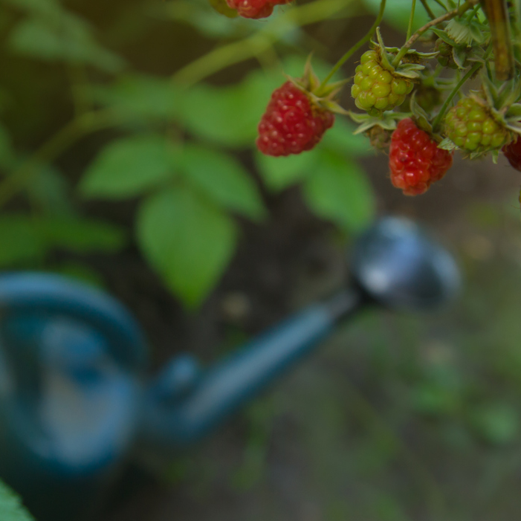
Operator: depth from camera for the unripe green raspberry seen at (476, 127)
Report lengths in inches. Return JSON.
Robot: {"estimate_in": 7}
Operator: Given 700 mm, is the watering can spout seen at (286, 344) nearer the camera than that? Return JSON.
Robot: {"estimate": true}
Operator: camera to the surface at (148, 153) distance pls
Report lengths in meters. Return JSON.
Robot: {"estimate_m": 0.54}
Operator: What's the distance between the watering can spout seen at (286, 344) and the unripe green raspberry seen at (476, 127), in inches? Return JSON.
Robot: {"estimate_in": 14}
